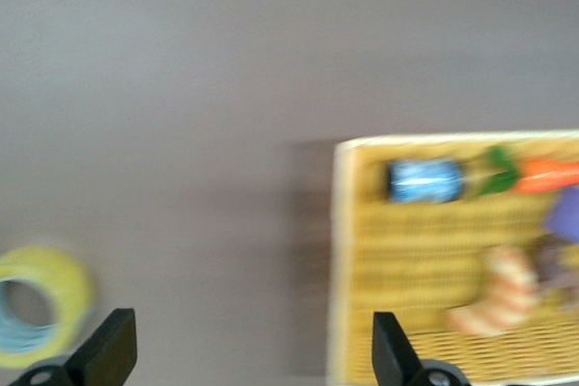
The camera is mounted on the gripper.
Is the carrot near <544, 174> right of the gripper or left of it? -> right
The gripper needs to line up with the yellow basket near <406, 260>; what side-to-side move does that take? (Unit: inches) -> 6.2 right
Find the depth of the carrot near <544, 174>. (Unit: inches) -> 17.6
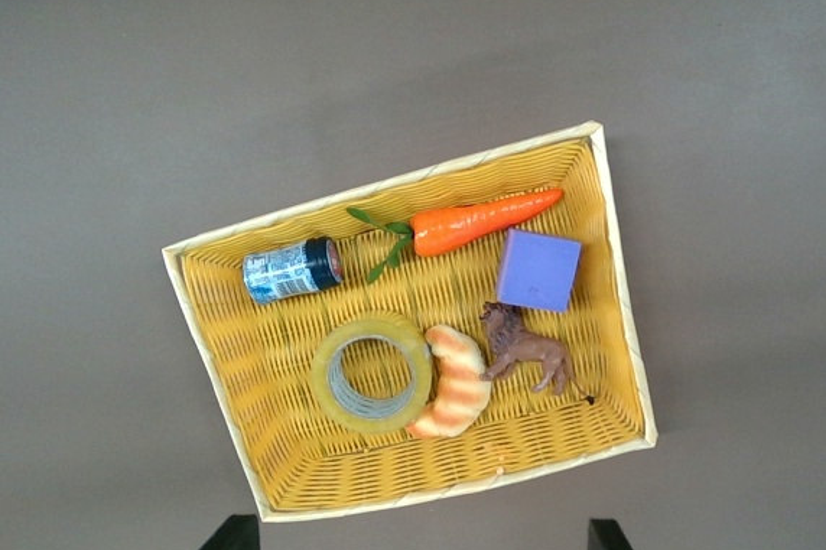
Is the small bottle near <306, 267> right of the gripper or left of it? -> left
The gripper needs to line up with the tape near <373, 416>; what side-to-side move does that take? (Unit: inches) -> 2.9 left
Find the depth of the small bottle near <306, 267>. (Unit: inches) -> 19.5
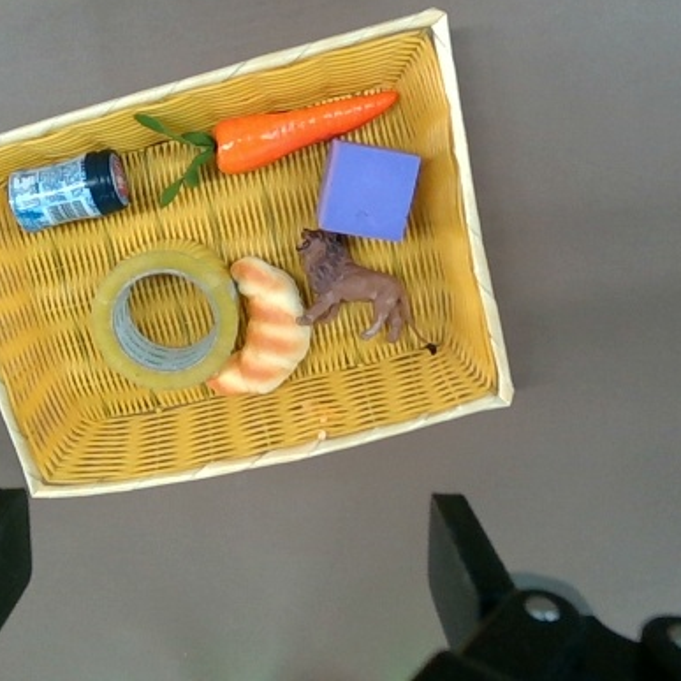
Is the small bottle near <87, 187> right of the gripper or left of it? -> left
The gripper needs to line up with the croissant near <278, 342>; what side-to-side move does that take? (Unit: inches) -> 0.5 right
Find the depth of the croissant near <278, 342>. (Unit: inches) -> 20.9
